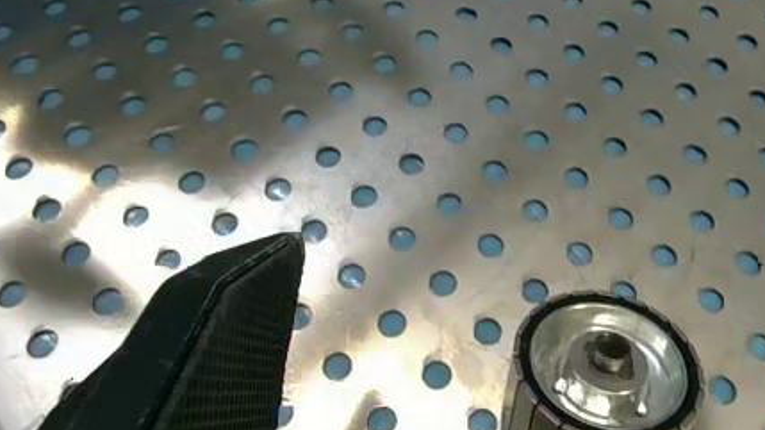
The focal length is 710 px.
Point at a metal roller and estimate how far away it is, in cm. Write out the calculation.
Location: (605, 380)
Edges: (511, 378), (691, 423)
Size in the image = √((691 - 511)² + (423 - 378)²) = 186 px
True size ≈ 3.3 cm
Distance = focal length · true size / size in the image = 710 · 3.3 / 186 = 12.6 cm
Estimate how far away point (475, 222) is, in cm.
17.3
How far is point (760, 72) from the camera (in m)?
0.204
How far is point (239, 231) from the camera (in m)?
0.167
